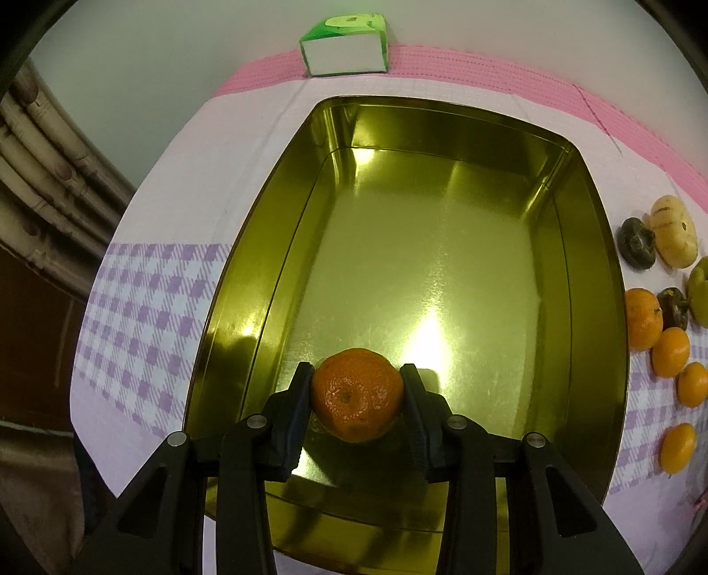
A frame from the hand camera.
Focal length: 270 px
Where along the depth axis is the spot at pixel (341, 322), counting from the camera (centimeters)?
14.0
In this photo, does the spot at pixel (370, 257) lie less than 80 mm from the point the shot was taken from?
no
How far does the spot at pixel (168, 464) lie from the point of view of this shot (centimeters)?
5.2
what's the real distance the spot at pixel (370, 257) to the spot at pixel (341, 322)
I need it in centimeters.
4.0
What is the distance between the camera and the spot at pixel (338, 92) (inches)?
8.9
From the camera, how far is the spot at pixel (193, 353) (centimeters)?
14.3
